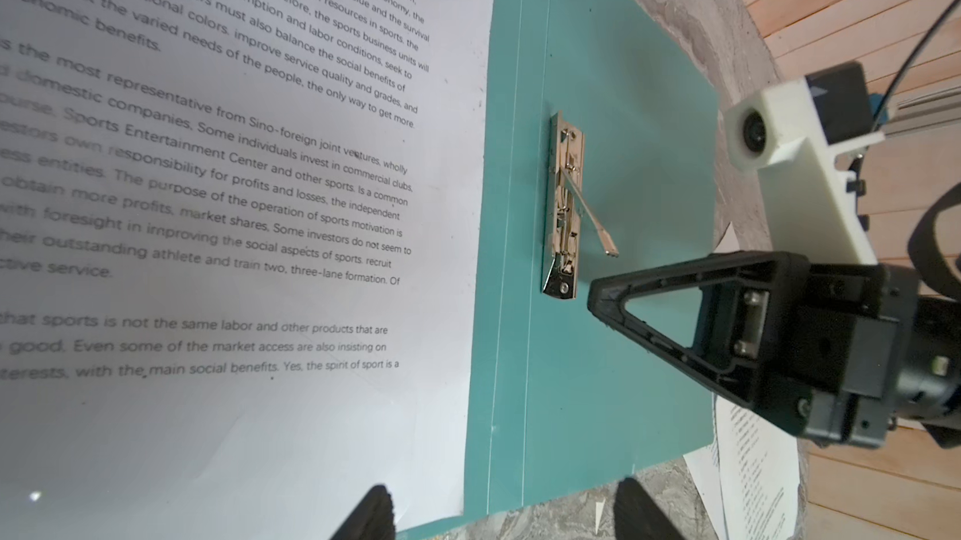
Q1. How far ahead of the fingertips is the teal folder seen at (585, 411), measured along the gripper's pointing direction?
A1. About 11.5 cm.

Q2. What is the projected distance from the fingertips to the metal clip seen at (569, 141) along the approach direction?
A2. About 17.5 cm.

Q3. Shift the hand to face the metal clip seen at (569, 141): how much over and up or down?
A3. 4.2 cm right / 5.5 cm up.

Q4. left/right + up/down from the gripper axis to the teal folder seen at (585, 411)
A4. 5.2 cm right / 8.4 cm down.

